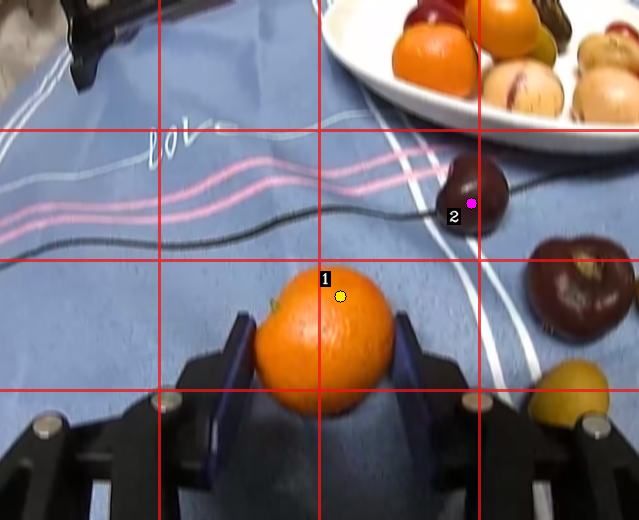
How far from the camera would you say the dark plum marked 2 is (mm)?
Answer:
Approximately 147 mm.
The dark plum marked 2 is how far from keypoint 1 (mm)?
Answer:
Approximately 70 mm.
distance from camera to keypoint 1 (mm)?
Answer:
Approximately 112 mm.
